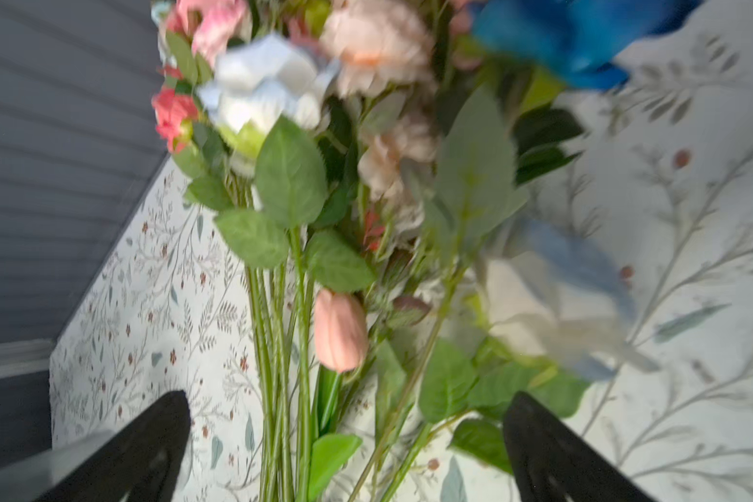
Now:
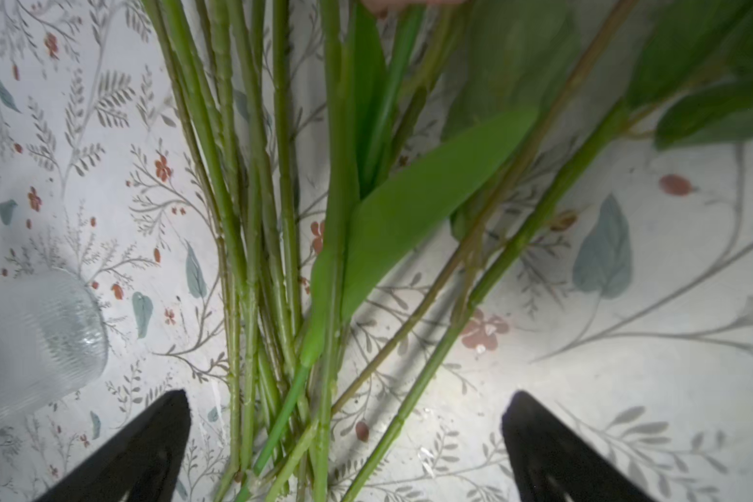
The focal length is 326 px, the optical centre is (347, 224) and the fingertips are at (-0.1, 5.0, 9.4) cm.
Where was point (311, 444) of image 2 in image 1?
out of view
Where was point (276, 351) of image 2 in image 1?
out of view
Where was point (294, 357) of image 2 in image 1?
out of view
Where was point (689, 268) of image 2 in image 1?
out of view
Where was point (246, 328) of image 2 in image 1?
[268, 486]
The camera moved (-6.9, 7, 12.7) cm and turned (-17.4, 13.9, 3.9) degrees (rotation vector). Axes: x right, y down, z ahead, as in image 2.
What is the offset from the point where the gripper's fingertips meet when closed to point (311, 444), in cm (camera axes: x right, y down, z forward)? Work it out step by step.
Same point in image 1: out of view, so can't triangulate
Estimated depth ~ 15.2 cm
Right of the camera ~ -1.6 cm
Down from the camera ~ 9.6 cm
From the fingertips = (right, down, depth) - fingertips = (-1.6, 9.6, 15.2) - (-0.1, 5.0, 9.4) = (-1.5, 4.6, 5.8) cm
Would closing now pinch that exact spot? no
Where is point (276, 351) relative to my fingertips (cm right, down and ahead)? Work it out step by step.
Same point in image 1: out of view, so can't triangulate
Estimated depth ~ 16.6 cm
Right of the camera ~ -3.6 cm
Down from the camera ~ 6.1 cm
From the fingertips = (right, down, depth) - fingertips = (-3.6, 6.1, 16.6) - (-0.1, 5.0, 9.4) = (-3.5, 1.1, 7.2) cm
Would closing now pinch that exact spot? no
